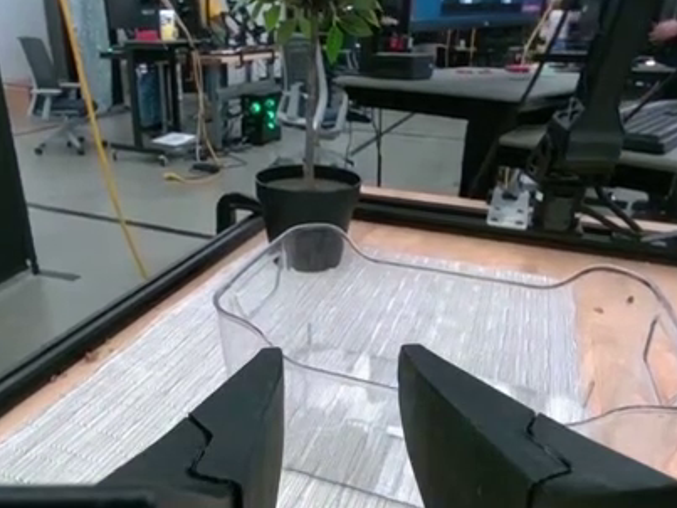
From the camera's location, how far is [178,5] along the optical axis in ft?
13.436

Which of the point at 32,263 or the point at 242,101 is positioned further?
the point at 242,101

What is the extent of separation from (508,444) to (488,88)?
1.200 m

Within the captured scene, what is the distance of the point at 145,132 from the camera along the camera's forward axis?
15.302 ft

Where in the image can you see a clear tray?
(247, 288)

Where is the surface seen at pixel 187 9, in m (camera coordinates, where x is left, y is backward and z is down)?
(1.164, -4.102, -1.873)

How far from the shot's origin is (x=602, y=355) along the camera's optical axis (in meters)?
0.485

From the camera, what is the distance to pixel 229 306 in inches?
13.41

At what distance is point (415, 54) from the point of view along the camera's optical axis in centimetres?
122.9

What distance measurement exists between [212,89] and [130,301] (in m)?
4.492

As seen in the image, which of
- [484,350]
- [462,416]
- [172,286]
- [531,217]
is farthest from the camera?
[531,217]

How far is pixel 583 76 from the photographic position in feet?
2.118

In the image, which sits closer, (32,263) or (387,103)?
(387,103)

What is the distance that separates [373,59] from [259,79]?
4.052m

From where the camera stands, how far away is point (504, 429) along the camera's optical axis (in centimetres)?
7.2

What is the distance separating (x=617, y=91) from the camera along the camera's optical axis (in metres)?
0.633

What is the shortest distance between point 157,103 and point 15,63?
1288 millimetres

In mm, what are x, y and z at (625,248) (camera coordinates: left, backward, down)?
(-342, -685, -6)
